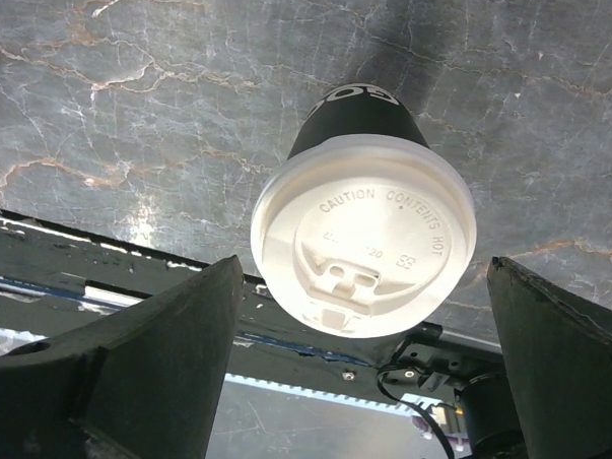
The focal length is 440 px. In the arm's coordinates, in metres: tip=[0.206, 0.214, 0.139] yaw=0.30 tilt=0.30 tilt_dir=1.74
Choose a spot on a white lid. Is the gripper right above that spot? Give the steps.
White lid: pixel (363, 217)
Where the gripper would land: (363, 247)
Offset right in the image ≈ 0.000 m
Offset up in the image ≈ 0.013 m
Image right, in the arm's axes = (cos(yaw), sin(yaw)) = (cos(0.30), sin(0.30)) = (0.955, 0.296)
Image up, in the arm's axes = (-sin(yaw), cos(yaw)) = (-0.296, 0.955)
Move = offset right × image right + offset up × image up = 0.000 × (0.955, 0.296) + 0.013 × (-0.296, 0.955) = (-0.004, 0.012) m
Target = tip + move = (0.206, 0.214) + (-0.004, 0.012) = (0.202, 0.226) m
Distance to move = √((-0.004)² + 0.012²) = 0.013 m
Lined up (within 0.02 m)? 0.013 < 0.02, so yes
